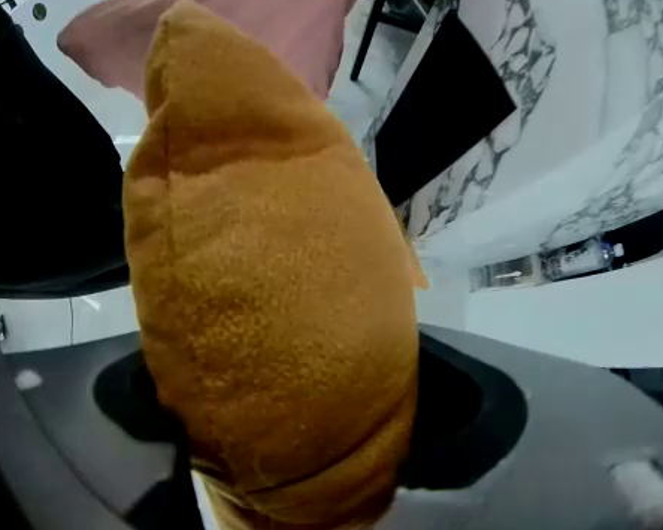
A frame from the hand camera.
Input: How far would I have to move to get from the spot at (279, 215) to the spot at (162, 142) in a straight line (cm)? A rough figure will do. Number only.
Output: 5
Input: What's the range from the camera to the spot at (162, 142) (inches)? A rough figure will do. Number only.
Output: 2
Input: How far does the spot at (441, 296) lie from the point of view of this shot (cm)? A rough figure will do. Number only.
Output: 77
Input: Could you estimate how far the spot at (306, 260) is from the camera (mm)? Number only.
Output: 71
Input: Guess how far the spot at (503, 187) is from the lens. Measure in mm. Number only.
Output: 228
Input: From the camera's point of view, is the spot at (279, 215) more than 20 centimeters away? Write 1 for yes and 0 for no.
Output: 0
